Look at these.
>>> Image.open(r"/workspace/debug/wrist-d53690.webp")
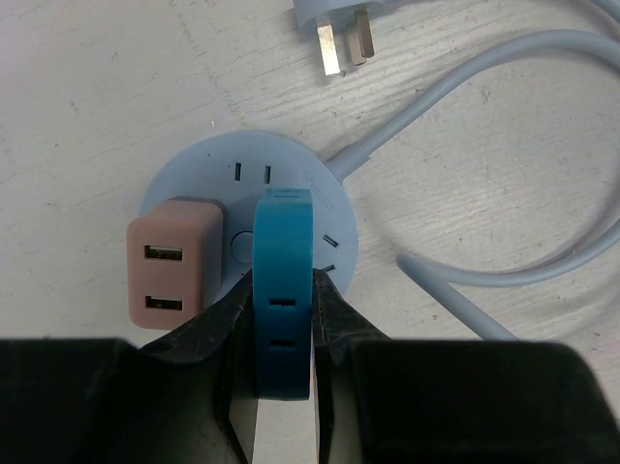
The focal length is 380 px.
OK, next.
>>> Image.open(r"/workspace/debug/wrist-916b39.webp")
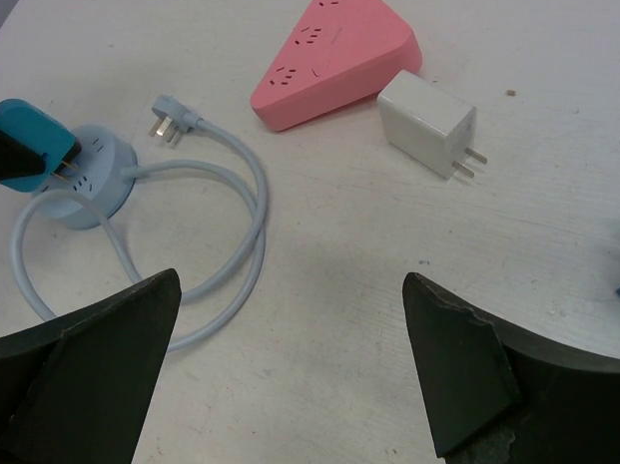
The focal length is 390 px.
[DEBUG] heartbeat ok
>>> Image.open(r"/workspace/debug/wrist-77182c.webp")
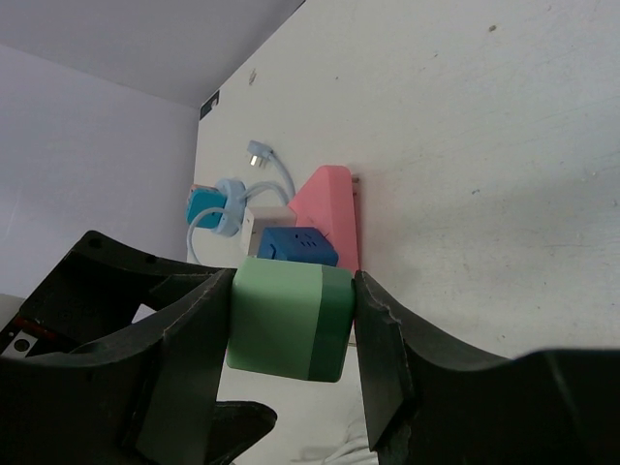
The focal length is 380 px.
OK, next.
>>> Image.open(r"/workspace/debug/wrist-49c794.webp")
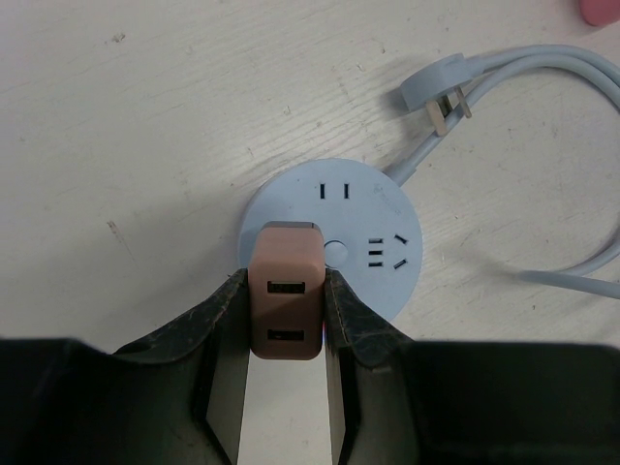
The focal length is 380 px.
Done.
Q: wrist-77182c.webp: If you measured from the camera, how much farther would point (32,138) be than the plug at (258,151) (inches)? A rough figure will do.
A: Along the optical axis, point (32,138) is offset behind the plug at (258,151) by 6 inches.
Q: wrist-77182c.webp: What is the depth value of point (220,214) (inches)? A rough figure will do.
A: The camera is separated from point (220,214) by 25 inches.
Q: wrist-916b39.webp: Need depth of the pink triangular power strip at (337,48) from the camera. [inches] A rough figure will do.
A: The depth at the pink triangular power strip at (337,48) is 12 inches.
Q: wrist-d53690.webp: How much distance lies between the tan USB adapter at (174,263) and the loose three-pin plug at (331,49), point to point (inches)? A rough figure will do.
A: The tan USB adapter at (174,263) and the loose three-pin plug at (331,49) are 4 inches apart.
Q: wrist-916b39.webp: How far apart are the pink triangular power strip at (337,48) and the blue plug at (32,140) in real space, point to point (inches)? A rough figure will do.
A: The real-world distance between the pink triangular power strip at (337,48) and the blue plug at (32,140) is approximately 10 inches.
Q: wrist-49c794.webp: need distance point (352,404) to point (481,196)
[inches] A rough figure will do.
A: The Euclidean distance from point (352,404) to point (481,196) measures 10 inches.
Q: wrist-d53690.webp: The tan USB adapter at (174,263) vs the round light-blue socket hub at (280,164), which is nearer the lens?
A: From the camera's viewpoint, the closer of the tan USB adapter at (174,263) and the round light-blue socket hub at (280,164) is the tan USB adapter.
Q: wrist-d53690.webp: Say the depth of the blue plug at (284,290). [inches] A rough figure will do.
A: From the lens, the blue plug at (284,290) is about 4 inches away.
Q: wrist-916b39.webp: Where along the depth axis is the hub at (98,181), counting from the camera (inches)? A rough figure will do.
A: The distance from the camera to the hub at (98,181) is 14 inches.
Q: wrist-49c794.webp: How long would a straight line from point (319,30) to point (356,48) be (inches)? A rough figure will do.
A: The distance from point (319,30) to point (356,48) is 1 inch.
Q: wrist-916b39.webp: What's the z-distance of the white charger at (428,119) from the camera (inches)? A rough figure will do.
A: The white charger at (428,119) lies at roughly 9 inches from the camera.
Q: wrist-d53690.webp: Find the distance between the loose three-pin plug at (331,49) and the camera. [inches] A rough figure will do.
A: From the lens, the loose three-pin plug at (331,49) is about 6 inches away.
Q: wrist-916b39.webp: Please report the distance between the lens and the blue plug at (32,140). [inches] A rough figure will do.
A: Measured from the camera, the blue plug at (32,140) is 12 inches away.
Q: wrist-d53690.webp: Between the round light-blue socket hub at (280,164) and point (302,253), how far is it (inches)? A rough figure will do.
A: A string stretched from point (302,253) to the round light-blue socket hub at (280,164) would measure 3 inches.
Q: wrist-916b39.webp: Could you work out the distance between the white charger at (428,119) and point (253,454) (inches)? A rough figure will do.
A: Measured in 3D, the distance from the white charger at (428,119) to point (253,454) is 9 inches.
